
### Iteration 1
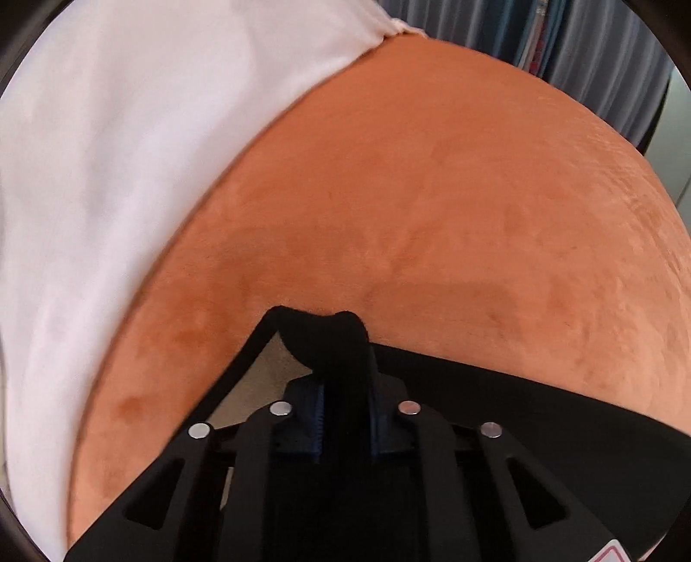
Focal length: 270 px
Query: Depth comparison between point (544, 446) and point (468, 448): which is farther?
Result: point (544, 446)
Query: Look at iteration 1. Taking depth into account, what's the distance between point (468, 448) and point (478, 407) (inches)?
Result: 2.1

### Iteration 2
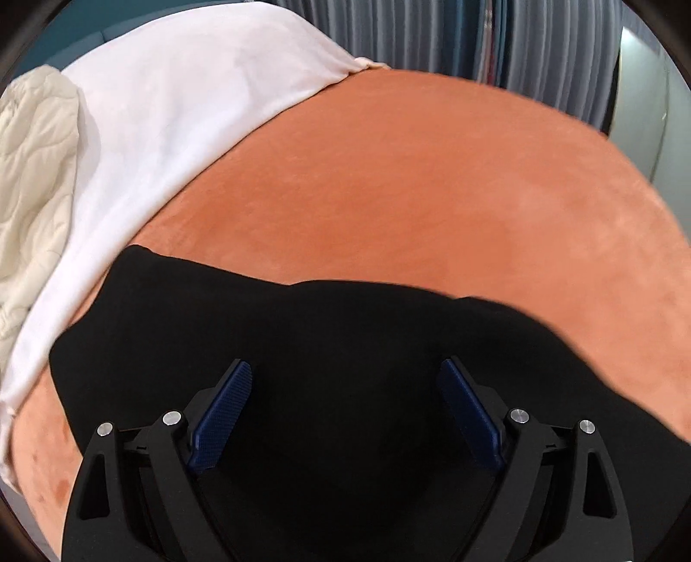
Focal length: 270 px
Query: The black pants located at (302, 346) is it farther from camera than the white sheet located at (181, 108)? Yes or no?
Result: no
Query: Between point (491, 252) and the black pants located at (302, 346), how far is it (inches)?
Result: 6.9
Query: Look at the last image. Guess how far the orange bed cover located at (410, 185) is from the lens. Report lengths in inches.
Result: 10.8

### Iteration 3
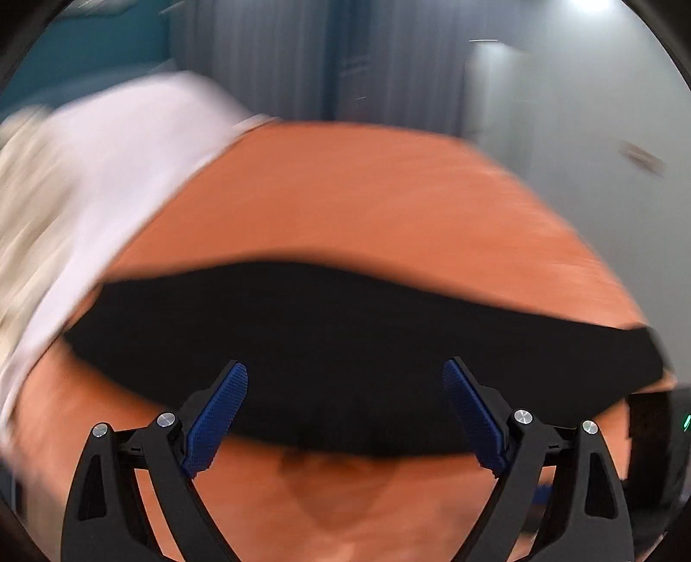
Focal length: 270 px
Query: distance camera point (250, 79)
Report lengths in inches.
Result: 53.9
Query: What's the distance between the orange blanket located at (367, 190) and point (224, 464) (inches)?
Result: 22.3
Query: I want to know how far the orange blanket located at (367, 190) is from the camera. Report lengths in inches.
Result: 22.6
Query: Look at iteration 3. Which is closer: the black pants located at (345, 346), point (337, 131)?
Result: black pants located at (345, 346)
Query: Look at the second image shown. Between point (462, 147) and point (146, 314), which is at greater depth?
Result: point (462, 147)
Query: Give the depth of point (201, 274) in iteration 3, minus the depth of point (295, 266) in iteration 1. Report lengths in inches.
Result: 5.6
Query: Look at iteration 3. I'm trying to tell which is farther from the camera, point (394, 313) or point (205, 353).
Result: point (394, 313)
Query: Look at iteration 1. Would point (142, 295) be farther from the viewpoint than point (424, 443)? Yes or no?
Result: yes
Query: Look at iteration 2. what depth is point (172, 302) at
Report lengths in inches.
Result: 6.7
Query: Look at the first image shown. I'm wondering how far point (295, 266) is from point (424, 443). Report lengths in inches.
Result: 4.8
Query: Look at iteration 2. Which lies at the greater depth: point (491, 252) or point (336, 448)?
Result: point (491, 252)
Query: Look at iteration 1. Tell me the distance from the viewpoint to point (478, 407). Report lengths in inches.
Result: 4.3
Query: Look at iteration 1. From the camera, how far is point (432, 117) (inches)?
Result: 10.1
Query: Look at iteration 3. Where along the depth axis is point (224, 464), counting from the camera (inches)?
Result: 6.3
